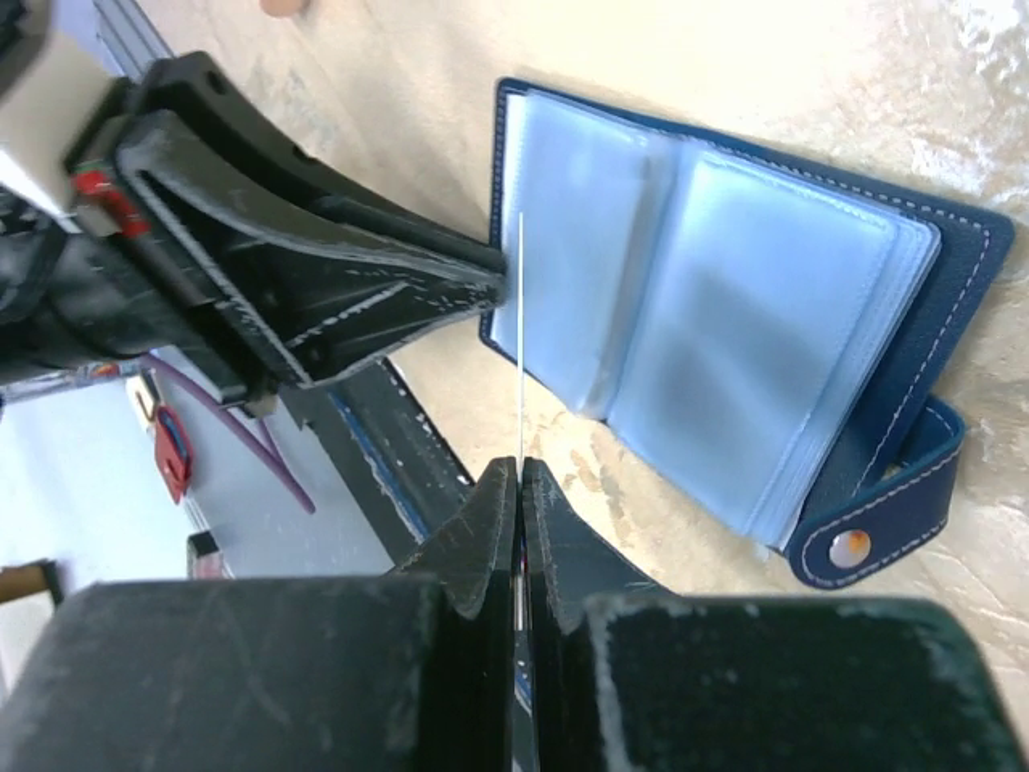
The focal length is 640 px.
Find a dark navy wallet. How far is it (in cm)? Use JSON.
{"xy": [756, 309], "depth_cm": 16.3}
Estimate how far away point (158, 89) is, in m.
0.184
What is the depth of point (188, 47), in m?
0.422
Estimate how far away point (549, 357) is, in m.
0.226
